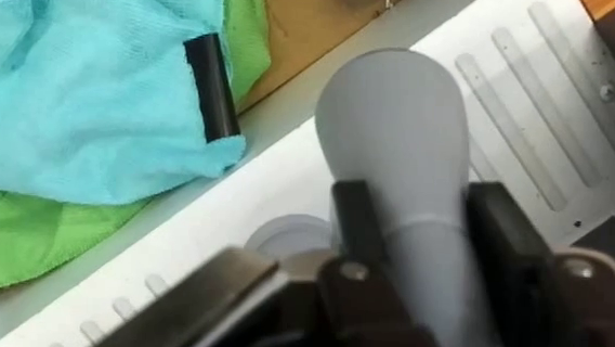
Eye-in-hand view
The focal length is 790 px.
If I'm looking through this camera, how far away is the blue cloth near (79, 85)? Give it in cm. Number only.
36.6

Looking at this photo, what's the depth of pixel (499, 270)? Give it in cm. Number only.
15.1

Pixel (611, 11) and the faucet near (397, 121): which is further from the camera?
pixel (611, 11)

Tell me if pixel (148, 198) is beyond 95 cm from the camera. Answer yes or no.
no

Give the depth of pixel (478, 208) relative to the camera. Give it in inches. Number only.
6.5

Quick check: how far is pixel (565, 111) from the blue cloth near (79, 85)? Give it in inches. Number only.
8.5

